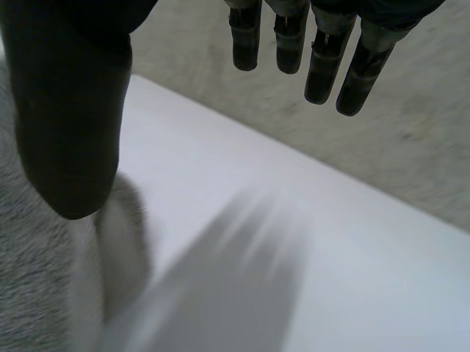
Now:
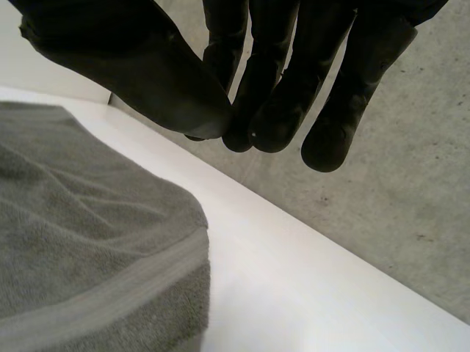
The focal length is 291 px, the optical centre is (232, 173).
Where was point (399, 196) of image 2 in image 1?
[382, 88]
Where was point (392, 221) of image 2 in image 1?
[373, 121]
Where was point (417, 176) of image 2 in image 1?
[404, 59]
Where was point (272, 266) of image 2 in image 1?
[224, 193]
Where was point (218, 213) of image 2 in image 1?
[152, 134]
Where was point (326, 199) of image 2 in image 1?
[293, 105]
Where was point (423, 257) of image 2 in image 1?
[408, 159]
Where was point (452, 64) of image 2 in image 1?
out of view
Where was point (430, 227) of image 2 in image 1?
[418, 123]
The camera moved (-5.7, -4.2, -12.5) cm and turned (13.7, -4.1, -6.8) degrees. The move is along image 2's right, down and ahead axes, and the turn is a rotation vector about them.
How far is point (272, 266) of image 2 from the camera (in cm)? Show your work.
Match in image 1: (224, 193)
Lens distortion: small
Corrected for the turn = (224, 193) rotated by (-13.7, 4.1, 6.8) degrees = (238, 265)
Parallax in x = 238 - 272 = -34 px
Pixels from centre = 238 - 232 = 6 px
Depth = (focal length × move right - pixels from centre × move ahead) / parallax = (291 × (-5.7) - 6 × (-12.5)) / (-34) = (-1658.7 - (-75)) / (-34) = -1583.7 / (-34) = 46.6 cm
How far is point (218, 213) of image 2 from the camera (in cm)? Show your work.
Match in image 1: (152, 134)
Lens distortion: small
Corrected for the turn = (152, 134) rotated by (-13.7, 4.1, 6.8) degrees = (175, 196)
Parallax in x = 175 - 218 = -43 px
Pixels from centre = 175 - 232 = -57 px
Depth = (focal length × move right - pixels from centre × move ahead) / parallax = (291 × (-5.7) - (-57) × (-12.5)) / (-43) = (-1658.7 - 712.5) / (-43) = -2371.2 / (-43) = 55.1 cm
